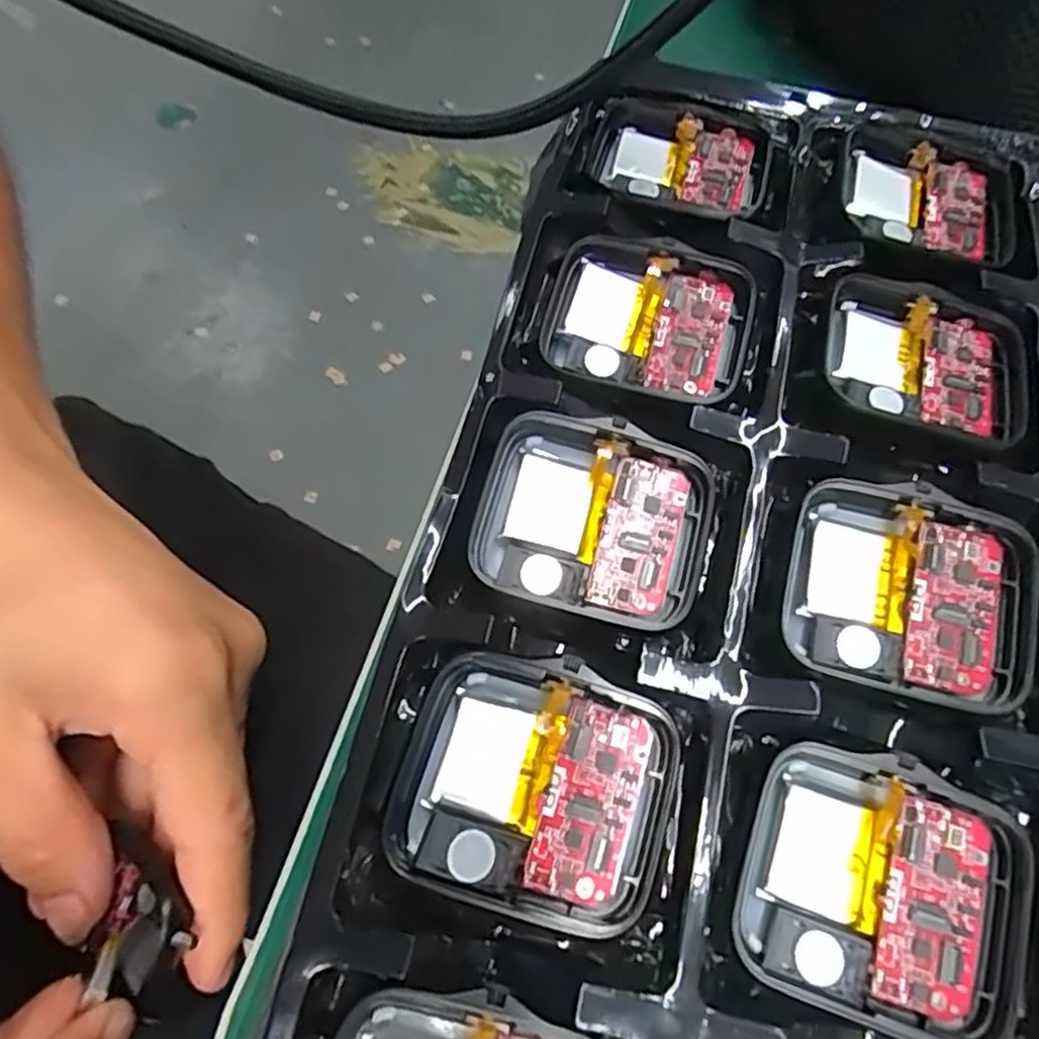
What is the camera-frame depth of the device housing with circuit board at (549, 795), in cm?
11.4
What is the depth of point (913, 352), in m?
0.143
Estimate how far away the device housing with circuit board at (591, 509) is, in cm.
13.5
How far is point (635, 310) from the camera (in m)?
0.150
